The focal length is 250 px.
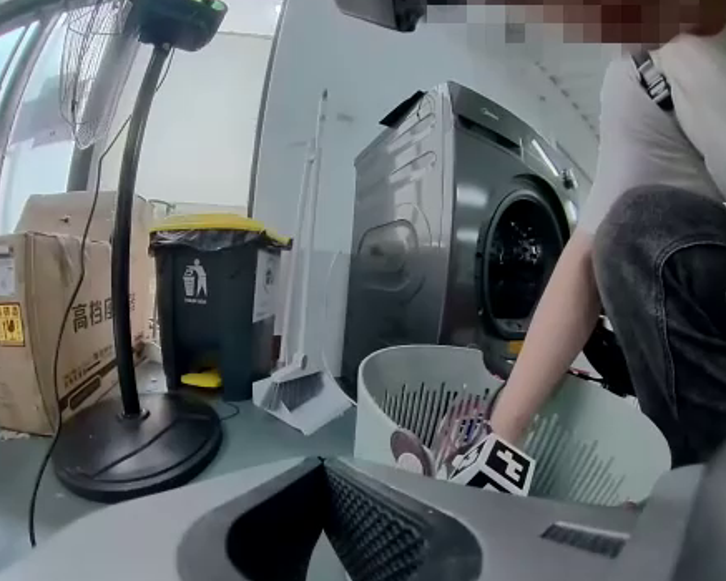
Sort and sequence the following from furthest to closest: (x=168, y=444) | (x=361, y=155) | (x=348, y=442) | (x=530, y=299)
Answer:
(x=361, y=155), (x=530, y=299), (x=348, y=442), (x=168, y=444)

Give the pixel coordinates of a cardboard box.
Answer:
(17, 326)

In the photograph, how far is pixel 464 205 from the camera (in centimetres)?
47.4

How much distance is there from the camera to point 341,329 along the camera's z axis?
0.906 meters

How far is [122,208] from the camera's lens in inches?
13.94

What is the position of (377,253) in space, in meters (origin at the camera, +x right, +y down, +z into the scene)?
(0.042, -0.104, 0.704)

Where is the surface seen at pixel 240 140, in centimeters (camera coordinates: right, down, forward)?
(-59.4, -79.4, 113.1)

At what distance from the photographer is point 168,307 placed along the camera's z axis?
1.993 feet

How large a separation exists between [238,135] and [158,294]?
0.968m

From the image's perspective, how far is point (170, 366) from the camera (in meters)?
0.612

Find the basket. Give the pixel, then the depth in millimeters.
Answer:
(381, 392), 322 millimeters

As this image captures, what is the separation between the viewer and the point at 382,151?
27.49 inches

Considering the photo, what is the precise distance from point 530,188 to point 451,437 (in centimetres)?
59.0

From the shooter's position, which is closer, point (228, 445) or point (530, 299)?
point (228, 445)

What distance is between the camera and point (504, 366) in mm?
554

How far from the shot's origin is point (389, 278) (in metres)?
0.647

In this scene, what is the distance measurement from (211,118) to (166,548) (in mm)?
1593

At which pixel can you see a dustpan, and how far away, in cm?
(299, 392), 66.7 cm

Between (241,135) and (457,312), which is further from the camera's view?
(241,135)

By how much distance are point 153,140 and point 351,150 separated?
99.6 cm

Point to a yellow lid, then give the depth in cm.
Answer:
[211,223], 57.3 cm

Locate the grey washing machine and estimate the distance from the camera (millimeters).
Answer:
(464,226), 477 millimeters
